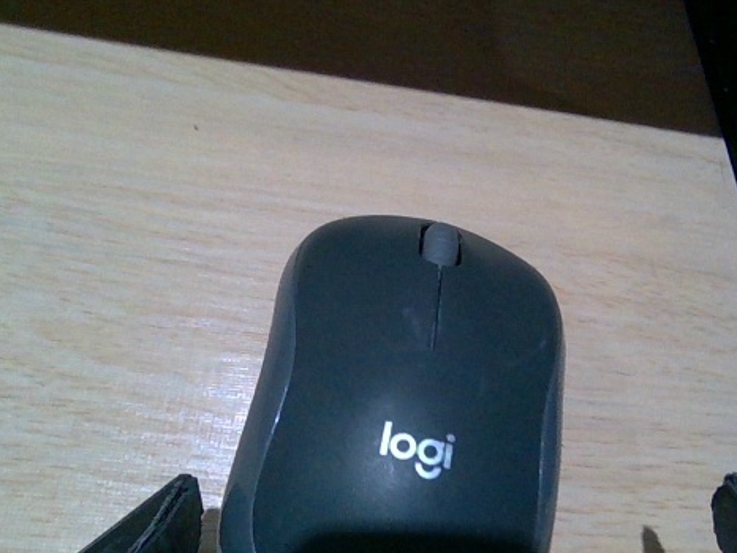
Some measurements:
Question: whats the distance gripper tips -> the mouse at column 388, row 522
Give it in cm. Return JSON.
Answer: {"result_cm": 1.4}

